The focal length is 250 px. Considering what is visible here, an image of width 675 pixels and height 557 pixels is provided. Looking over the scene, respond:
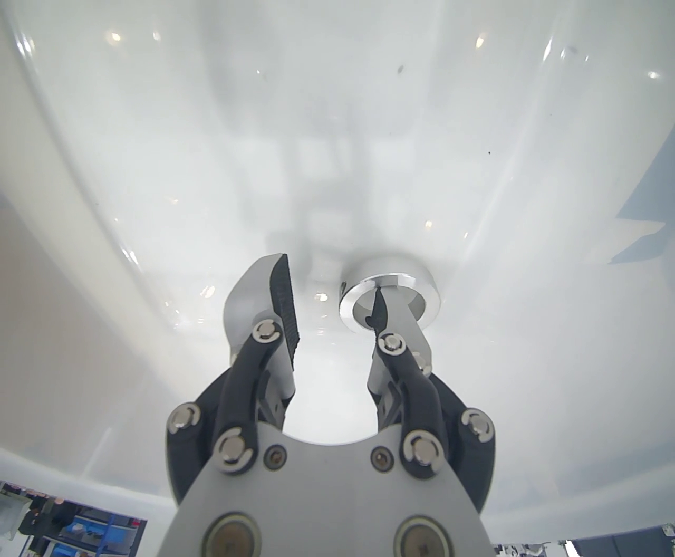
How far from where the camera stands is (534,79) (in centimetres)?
7.3

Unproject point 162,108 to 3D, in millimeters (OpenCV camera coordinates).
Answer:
(-58, -61, 84)

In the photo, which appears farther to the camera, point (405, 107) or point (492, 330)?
point (492, 330)

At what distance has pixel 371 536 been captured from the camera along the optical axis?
0.045m

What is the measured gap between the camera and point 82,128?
8.8cm

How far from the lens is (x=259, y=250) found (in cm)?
12.3

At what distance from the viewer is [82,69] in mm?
75

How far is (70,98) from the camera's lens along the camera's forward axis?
3.20 inches

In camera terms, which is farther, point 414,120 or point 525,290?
point 525,290

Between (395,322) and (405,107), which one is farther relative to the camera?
(395,322)

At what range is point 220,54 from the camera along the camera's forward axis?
2.89 inches

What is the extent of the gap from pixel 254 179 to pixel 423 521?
0.374ft

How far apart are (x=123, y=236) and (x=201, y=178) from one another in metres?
0.058

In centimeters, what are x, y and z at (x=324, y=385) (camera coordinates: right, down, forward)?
(-0.4, 8.9, 21.6)

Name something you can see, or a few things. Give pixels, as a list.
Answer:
- clear bin (157,157)
- metal ring (425,296)

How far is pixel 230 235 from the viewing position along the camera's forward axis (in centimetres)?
11.8

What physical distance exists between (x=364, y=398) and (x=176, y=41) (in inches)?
10.03
